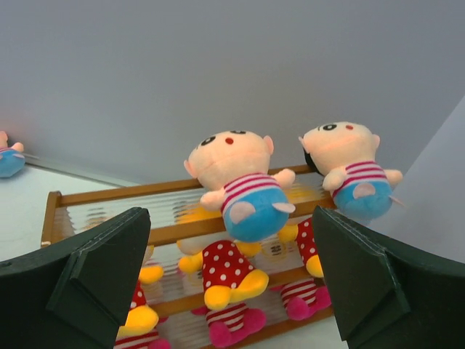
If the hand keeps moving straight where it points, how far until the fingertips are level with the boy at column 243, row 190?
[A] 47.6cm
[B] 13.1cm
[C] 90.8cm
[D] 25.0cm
[B] 13.1cm
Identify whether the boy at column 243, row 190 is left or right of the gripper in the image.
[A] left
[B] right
[B] right
